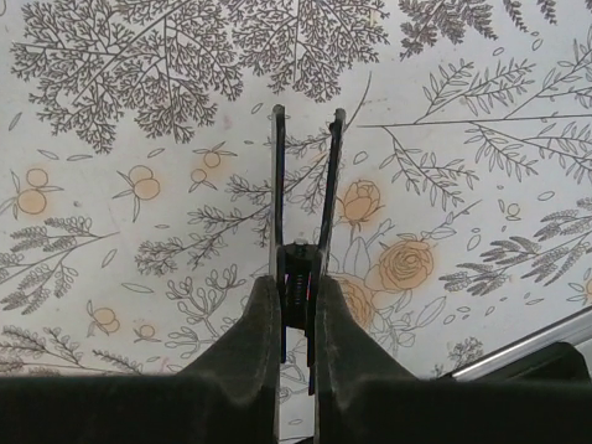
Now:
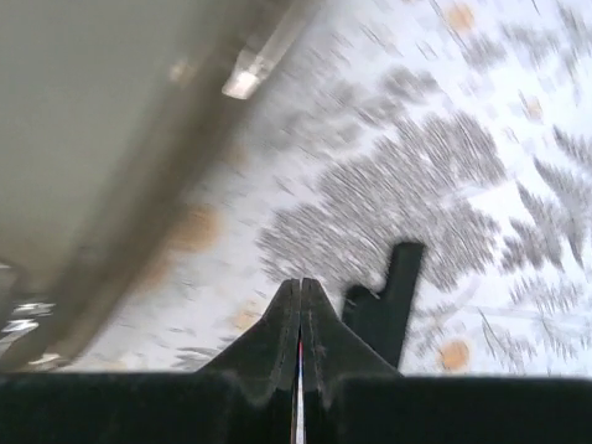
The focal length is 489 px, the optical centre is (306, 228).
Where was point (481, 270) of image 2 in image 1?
[370, 56]
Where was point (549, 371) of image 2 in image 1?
[500, 200]
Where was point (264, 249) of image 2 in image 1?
[26, 79]
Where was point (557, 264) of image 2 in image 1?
[485, 29]
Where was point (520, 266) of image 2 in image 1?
[429, 38]
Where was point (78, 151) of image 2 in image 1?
out of view
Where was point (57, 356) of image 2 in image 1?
out of view
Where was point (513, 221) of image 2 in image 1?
out of view
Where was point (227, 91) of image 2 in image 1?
out of view
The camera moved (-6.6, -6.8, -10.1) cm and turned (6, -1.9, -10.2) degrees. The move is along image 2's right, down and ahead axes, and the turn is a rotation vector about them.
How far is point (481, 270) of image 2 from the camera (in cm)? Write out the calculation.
In image 1: (370, 56)
Lens distortion: small
Corrected for the turn = (370, 56) rotated by (-6, 1.9, 10.2) degrees = (409, 126)
Shift in y = 126 - 270 = -144 px
Pixels from centre = 126 - 228 = -102 px
Depth = (focal length * move down - pixels from centre * move ahead) / shift = (489 * (-6.8) - (-102) * (-10.1)) / (-144) = (-3325.2 - 1030.2) / (-144) = -4355.4 / (-144) = 30.2 cm
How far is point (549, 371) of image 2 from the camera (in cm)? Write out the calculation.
In image 1: (500, 200)
Lens distortion: small
Corrected for the turn = (500, 200) rotated by (-6, 1.9, 10.2) degrees = (517, 288)
Shift in y = 288 - 371 = -83 px
Pixels from centre = 288 - 228 = 60 px
Depth = (focal length * move down - pixels from centre * move ahead) / shift = (489 * (-6.8) - 60 * (-10.1)) / (-83) = (-3325.2 - (-606)) / (-83) = -2719.2 / (-83) = 32.8 cm
